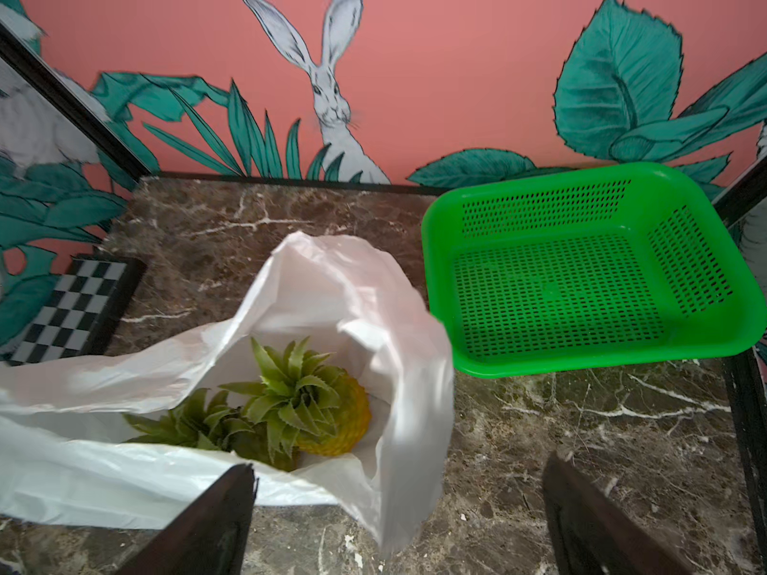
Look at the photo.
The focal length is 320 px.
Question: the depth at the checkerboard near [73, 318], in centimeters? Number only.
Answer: 57.0

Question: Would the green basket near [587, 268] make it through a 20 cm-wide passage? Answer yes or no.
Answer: no

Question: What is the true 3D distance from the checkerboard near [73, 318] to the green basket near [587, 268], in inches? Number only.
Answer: 34.7

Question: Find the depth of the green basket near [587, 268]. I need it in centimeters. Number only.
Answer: 51.3

